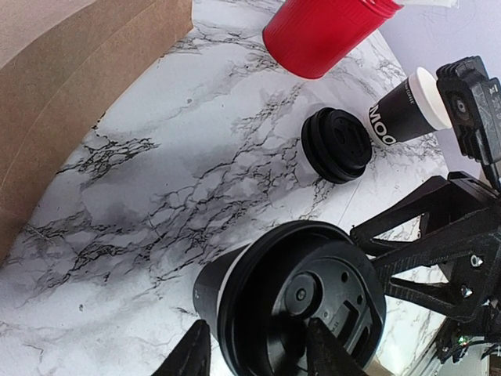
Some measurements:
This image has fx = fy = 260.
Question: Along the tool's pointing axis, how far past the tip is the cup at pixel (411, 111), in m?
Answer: 0.231

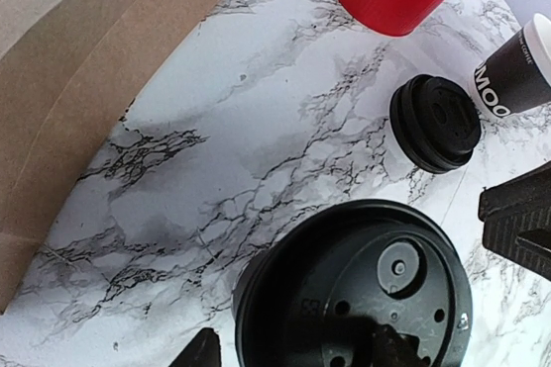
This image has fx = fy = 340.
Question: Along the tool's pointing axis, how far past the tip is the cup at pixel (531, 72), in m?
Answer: 0.200

